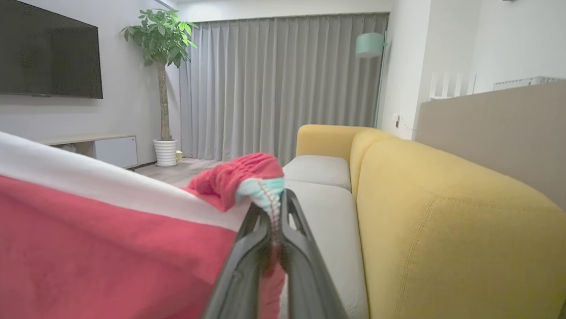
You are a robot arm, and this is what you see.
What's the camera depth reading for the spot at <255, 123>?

~401cm

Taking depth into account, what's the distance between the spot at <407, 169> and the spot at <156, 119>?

~364cm

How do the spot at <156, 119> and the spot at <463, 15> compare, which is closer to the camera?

the spot at <463, 15>

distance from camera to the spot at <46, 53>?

~214cm

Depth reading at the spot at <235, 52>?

~392cm

